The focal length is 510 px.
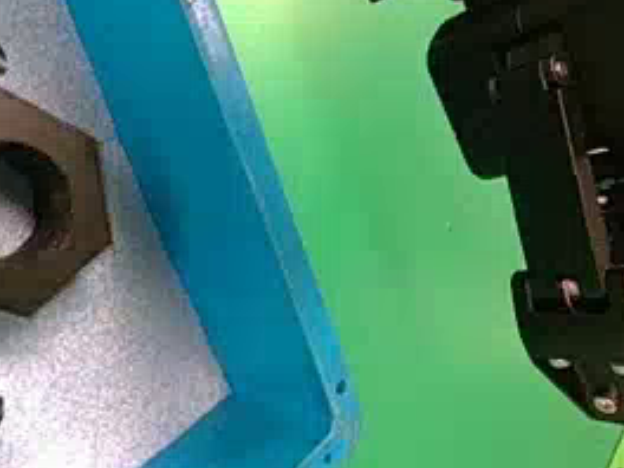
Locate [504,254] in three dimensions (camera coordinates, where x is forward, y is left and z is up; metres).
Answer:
(0.630, -0.220, -0.023)

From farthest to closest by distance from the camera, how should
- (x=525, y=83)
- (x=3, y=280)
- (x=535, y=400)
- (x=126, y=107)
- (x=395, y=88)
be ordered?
(x=535, y=400), (x=395, y=88), (x=126, y=107), (x=3, y=280), (x=525, y=83)

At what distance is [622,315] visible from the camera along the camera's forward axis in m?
0.125

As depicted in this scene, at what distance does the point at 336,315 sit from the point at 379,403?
9.7cm

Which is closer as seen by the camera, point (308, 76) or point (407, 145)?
point (308, 76)

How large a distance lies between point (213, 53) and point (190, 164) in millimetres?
57

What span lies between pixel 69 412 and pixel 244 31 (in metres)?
0.278

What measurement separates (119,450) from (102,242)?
118mm

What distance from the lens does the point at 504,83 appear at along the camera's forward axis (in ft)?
0.422

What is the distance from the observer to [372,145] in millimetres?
465

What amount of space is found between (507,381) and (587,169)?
1.792ft

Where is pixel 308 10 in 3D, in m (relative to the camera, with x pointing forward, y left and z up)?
(0.416, 0.004, 0.181)

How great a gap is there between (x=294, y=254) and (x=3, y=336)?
0.147 m

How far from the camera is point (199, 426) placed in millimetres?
297

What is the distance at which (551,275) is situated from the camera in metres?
0.134

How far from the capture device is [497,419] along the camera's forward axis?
1.963ft

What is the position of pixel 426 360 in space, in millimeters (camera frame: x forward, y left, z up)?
(509, -107, -121)

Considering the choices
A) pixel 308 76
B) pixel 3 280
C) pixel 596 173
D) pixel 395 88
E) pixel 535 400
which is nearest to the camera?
pixel 596 173

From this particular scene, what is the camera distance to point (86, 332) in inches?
10.15

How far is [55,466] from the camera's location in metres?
0.242

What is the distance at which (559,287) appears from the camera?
13.3cm

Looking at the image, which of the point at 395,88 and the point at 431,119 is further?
the point at 431,119

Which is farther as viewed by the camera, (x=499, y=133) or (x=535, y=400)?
(x=535, y=400)
